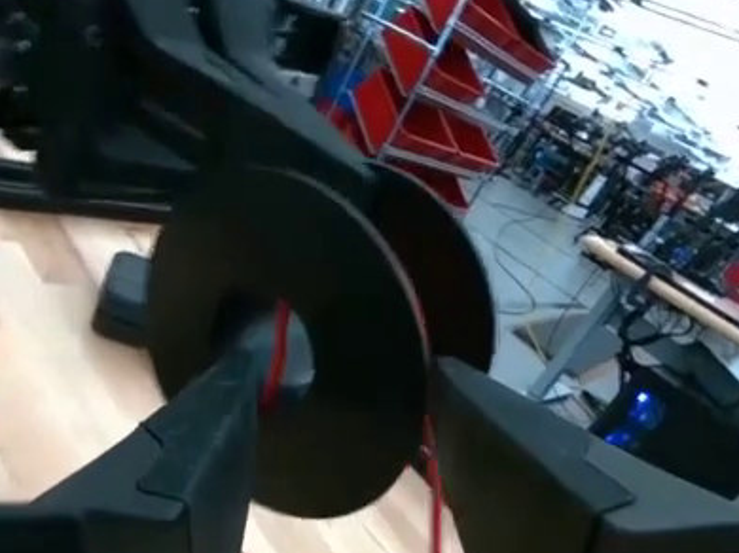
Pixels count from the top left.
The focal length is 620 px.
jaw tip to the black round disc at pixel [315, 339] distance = 1.0 centimeters
